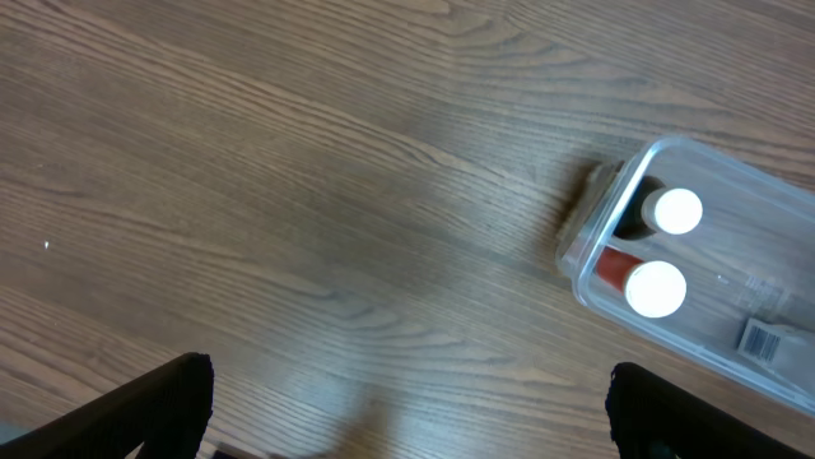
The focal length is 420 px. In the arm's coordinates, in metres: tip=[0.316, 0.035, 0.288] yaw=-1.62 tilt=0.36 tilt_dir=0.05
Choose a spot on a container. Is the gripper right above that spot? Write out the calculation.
Container: at (743, 256)
Going straight down, the gripper lands at: (419, 237)
Offset right in the image ≈ 0.297 m
Offset up in the image ≈ -0.013 m
Image right, in the arm's axes = (cos(yaw), sin(yaw)) = (cos(-1.62), sin(-1.62)) = (-0.049, -0.999)
Image up, in the arm's axes = (-sin(yaw), cos(yaw)) = (0.999, -0.049)
Move = offset right × image right + offset up × image up = 0.297 × (-0.049, -0.999) + (-0.013) × (0.999, -0.049) = (-0.028, -0.296) m
Target = tip + move = (0.316, 0.035) + (-0.028, -0.296) = (0.288, -0.261) m
Length of the move = √((-0.028)² + (-0.296)²) = 0.297 m
Lined up (within 0.02 m)? 0.297 ≥ 0.02, so no
